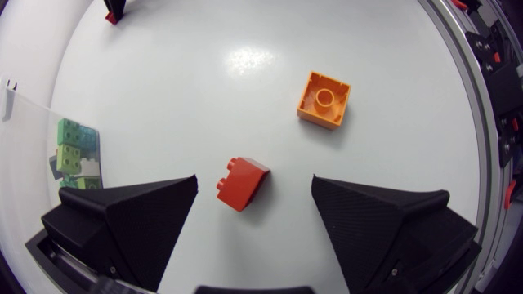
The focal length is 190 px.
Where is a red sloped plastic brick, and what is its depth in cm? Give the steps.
Pixel: (243, 184)
Edges: (227, 174), (255, 191)
Size in pixels = sqrt((255 - 227)**2 + (191 - 174)**2) = 33 px
Physical size ~ 2.1 cm
Depth = focal length * physical size / size in pixels = 190 * 2.1 / 33 = 12.1 cm
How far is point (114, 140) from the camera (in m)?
0.185
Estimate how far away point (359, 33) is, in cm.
14.1
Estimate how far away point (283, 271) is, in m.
0.125
